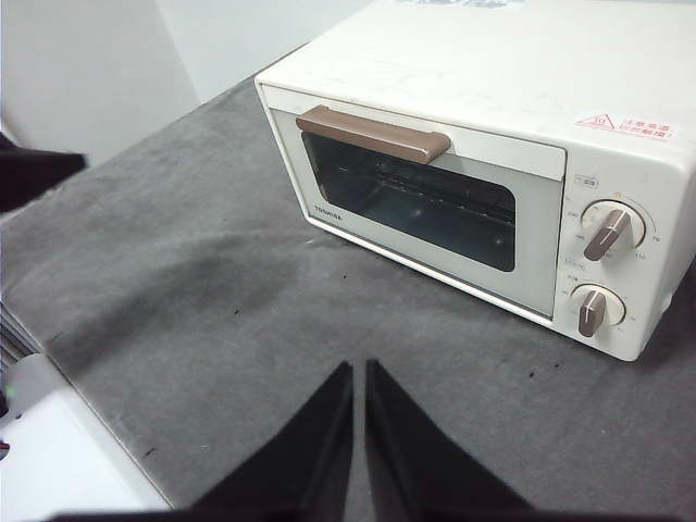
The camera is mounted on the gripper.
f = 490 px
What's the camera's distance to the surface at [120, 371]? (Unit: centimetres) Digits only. 50.3
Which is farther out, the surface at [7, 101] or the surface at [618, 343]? surface at [7, 101]
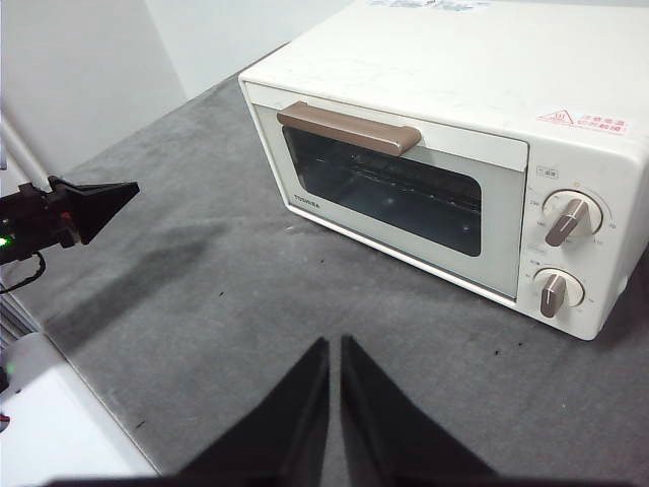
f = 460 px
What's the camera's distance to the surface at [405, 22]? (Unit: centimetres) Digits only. 46.2
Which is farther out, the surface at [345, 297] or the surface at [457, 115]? surface at [345, 297]
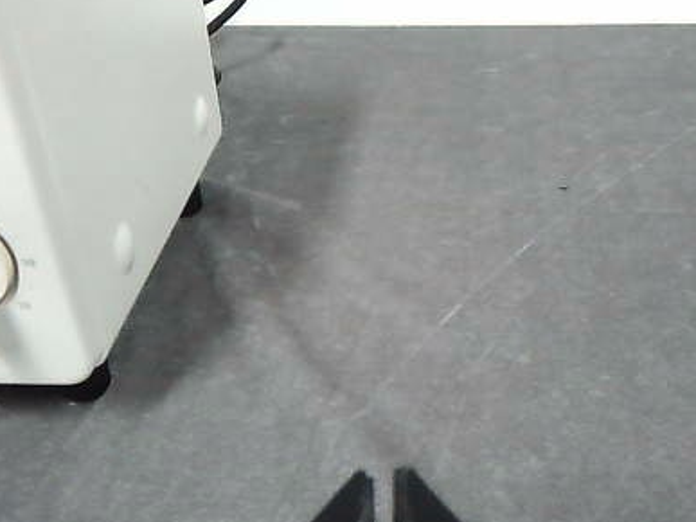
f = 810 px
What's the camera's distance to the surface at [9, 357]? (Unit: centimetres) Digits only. 27.5
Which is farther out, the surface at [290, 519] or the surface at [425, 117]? surface at [425, 117]
